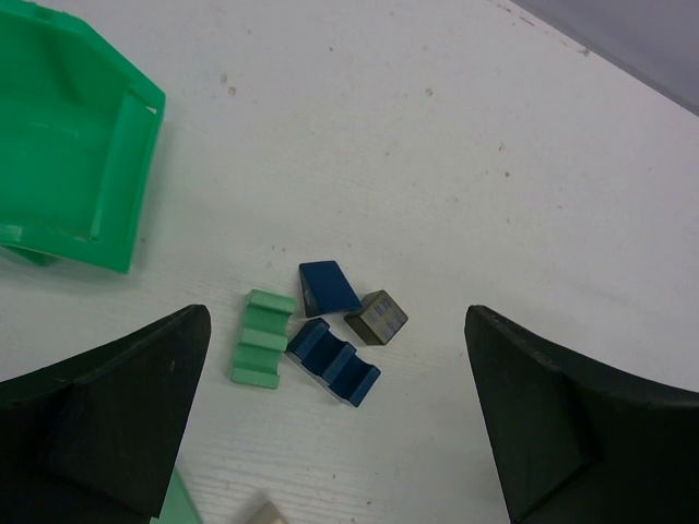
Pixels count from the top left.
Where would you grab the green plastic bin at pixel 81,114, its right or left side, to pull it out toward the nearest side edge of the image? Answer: Left
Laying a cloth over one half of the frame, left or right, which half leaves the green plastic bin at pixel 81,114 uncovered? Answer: Right
